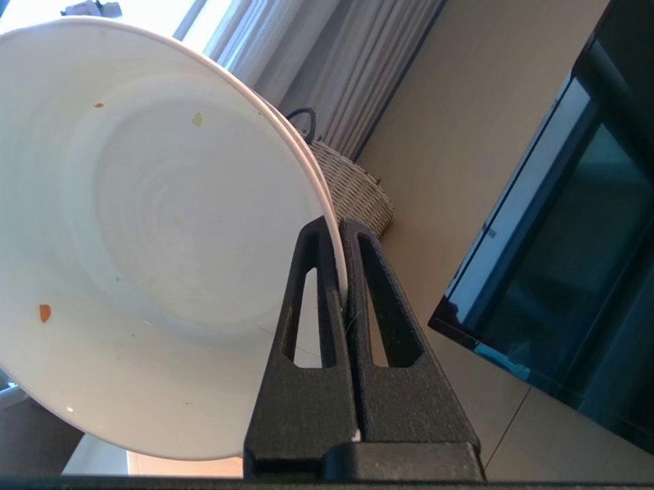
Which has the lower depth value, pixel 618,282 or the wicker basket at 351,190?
Pixel 618,282.
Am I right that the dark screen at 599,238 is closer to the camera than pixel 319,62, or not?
Yes.
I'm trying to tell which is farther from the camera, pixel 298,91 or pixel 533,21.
Pixel 298,91.
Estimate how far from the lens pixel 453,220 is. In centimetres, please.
Approximately 97.6 centimeters.
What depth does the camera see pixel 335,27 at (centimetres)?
Approximately 138.0 centimeters.
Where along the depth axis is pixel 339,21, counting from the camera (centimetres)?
Approximately 137.6 centimeters.
